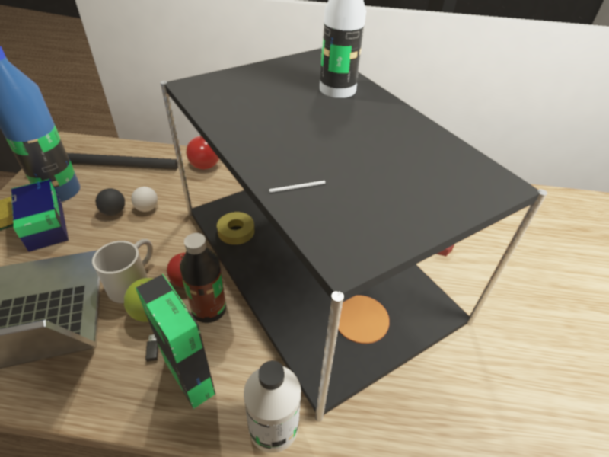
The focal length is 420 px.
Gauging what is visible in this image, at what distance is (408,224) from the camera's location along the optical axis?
18.72 inches

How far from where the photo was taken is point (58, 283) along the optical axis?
745mm

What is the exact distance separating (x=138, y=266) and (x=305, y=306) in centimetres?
28.9

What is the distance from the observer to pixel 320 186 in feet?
1.695

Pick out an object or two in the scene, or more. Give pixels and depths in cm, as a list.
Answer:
- mug (119, 260): 75.5 cm
- coaster (363, 320): 70.6 cm
- box (38, 215): 78.6 cm
- plug (151, 349): 66.4 cm

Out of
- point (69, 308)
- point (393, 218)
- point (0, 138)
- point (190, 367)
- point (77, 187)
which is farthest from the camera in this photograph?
point (0, 138)

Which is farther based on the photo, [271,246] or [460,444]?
[271,246]

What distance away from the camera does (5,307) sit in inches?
27.82

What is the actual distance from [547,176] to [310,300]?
965 mm

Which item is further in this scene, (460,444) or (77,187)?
(77,187)

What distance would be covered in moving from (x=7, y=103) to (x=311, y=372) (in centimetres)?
69.6

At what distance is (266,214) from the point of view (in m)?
0.492

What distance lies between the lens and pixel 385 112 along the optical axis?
0.650m

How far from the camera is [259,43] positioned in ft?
3.716

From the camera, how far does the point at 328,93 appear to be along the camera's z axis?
26.69 inches

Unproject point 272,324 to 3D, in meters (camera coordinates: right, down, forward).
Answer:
(-0.053, 0.158, 0.698)

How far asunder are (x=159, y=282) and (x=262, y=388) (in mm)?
184

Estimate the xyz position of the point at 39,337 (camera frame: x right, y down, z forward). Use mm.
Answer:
(-332, 136, 530)
